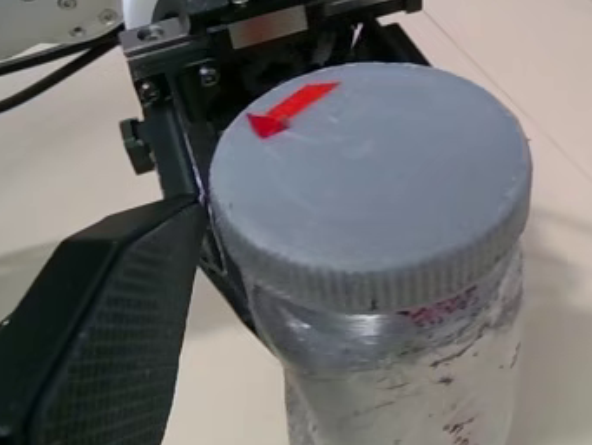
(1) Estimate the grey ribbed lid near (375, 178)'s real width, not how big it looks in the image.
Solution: 4.5 cm.
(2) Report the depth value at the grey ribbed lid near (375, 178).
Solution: 9.7 cm.
